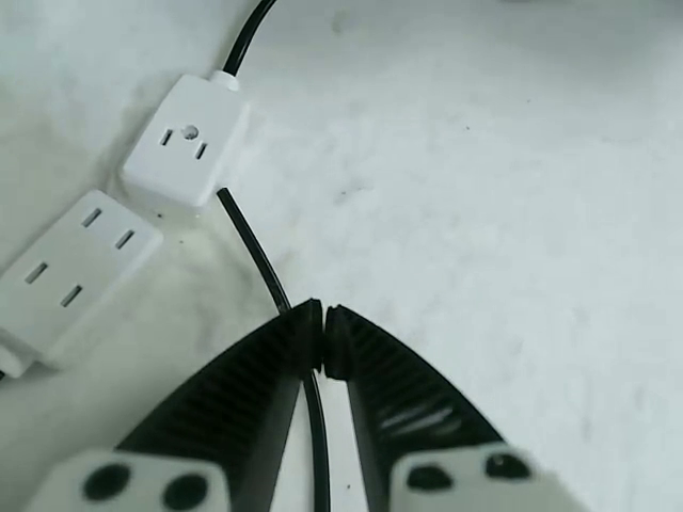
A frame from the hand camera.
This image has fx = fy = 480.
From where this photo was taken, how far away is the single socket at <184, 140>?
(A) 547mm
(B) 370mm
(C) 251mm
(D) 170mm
D
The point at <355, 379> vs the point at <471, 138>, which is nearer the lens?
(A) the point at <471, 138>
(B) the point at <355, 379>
B
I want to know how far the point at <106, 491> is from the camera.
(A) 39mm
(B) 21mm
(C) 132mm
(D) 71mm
D
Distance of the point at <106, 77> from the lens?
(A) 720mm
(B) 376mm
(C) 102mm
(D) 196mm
D
